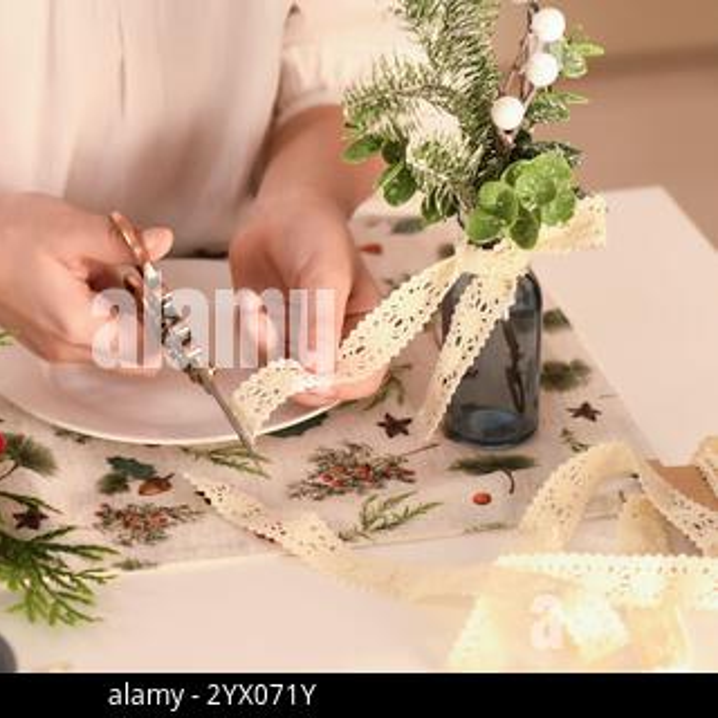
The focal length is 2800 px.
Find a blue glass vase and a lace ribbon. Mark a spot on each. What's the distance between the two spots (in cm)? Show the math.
Blue glass vase: at (499, 373), depth: about 159.9 cm
Lace ribbon: at (420, 310), depth: about 159.1 cm
Difference in the image plane: about 5.8 cm
Depth difference = 159.9 - 159.1 = 0.8 cm
Straight-line distance = sqrt(difference in the image plane^2 + depth difference^2) = sqrt(5.8^2 + 0.8^2) = 5.9 cm
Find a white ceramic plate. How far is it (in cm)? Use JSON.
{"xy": [129, 396], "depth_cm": 165.1}
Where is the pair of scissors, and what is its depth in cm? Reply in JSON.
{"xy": [171, 321], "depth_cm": 161.4}
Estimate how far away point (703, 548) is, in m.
1.49
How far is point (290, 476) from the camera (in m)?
1.58
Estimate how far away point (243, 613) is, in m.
1.46
